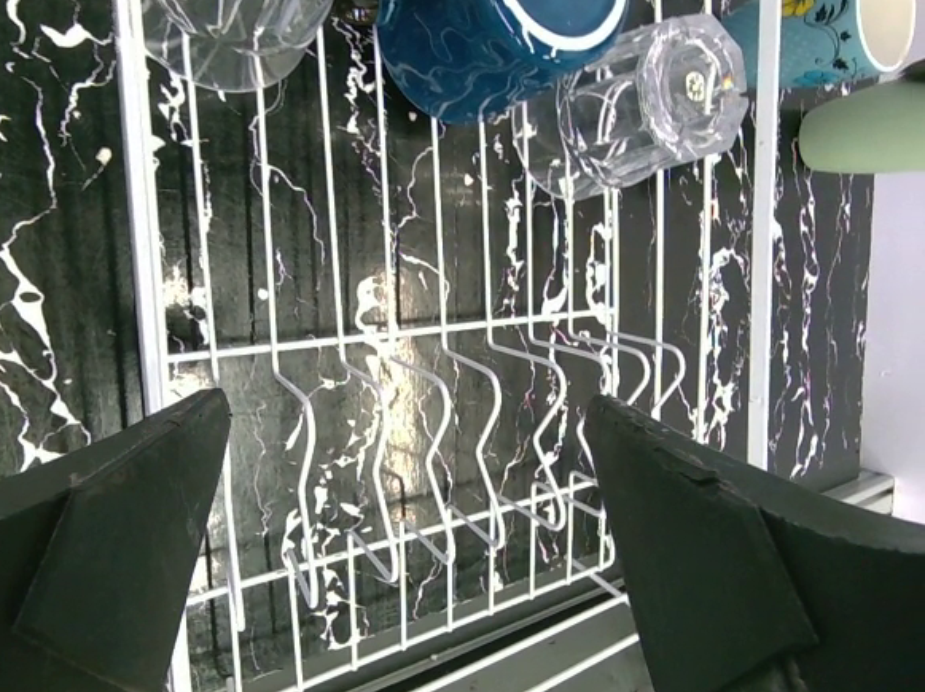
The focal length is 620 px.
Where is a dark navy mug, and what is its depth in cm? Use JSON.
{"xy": [484, 31], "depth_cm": 24.3}
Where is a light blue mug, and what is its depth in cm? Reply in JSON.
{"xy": [849, 7], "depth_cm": 37.2}
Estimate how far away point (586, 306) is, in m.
0.415
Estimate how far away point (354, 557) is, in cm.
33.6
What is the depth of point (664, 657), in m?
0.104
